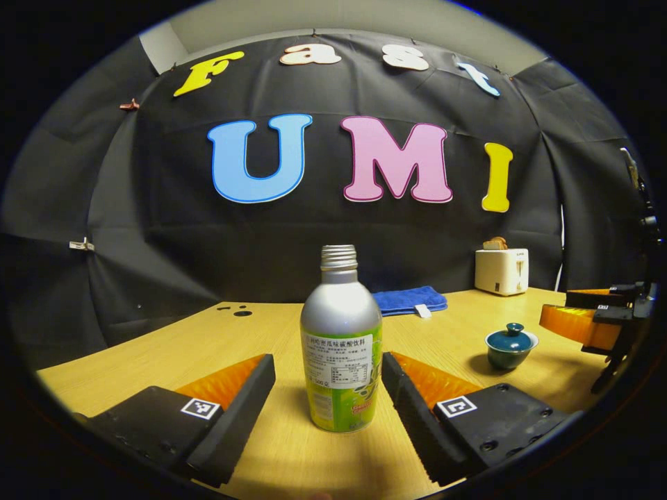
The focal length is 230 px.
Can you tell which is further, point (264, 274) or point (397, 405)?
point (264, 274)

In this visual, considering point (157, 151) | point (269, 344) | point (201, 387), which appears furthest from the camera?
point (157, 151)

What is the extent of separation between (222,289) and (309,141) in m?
0.544

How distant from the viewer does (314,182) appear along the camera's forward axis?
0.555 meters

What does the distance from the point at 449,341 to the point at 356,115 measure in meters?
0.656

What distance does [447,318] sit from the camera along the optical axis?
0.443 meters

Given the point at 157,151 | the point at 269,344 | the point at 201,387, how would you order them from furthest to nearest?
the point at 157,151 → the point at 269,344 → the point at 201,387

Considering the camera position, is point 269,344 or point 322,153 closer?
point 269,344

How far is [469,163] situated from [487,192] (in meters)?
0.127

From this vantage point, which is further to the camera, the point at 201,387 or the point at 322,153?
the point at 322,153

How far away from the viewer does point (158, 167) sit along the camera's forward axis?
49.7 centimetres

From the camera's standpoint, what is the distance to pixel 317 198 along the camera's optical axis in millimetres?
565

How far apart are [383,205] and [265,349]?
484 mm

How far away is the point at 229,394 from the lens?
8.4 cm

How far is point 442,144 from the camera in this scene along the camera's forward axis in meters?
0.546

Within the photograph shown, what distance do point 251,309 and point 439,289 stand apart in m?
0.582

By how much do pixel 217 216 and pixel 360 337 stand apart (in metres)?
0.568

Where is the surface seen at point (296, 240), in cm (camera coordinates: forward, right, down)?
(58.6, -9.9, -2.9)

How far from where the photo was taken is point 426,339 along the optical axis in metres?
0.350

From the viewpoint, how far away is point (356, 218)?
1.917ft

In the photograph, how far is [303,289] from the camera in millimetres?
623

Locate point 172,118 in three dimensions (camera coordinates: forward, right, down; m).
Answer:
(0.473, -0.541, -0.516)

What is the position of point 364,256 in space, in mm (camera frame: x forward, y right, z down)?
(612, 86, 21)
